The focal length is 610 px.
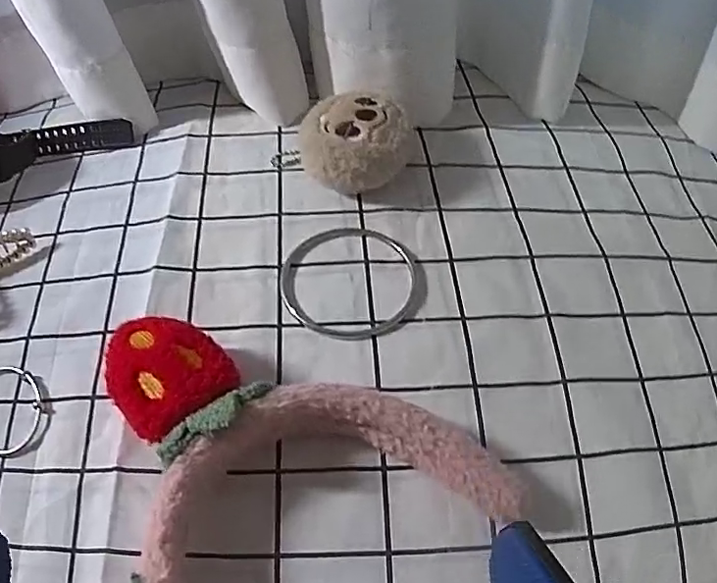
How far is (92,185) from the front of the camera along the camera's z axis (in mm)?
374

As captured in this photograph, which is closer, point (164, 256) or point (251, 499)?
point (251, 499)

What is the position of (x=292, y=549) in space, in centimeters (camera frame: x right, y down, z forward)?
(-2.6, 11.0, 24.0)

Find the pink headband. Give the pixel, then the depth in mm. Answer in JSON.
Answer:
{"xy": [327, 551], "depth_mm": 240}

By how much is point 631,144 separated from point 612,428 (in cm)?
22.9

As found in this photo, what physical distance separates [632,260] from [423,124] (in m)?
0.164

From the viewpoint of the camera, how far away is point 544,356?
0.989ft

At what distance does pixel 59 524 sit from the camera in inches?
9.41

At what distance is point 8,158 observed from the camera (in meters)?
0.350

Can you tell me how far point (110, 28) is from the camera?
34.1 cm

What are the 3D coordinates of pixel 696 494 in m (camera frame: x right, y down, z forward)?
(0.175, 0.092, 0.257)

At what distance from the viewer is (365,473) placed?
26.3cm

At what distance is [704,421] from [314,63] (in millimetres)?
328

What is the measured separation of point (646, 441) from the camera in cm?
27.4

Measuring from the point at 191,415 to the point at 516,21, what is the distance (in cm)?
33.4

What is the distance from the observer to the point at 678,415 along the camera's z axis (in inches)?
11.13

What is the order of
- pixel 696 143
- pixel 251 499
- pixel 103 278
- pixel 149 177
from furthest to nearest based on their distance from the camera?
1. pixel 696 143
2. pixel 149 177
3. pixel 103 278
4. pixel 251 499

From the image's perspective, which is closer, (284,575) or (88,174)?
(284,575)
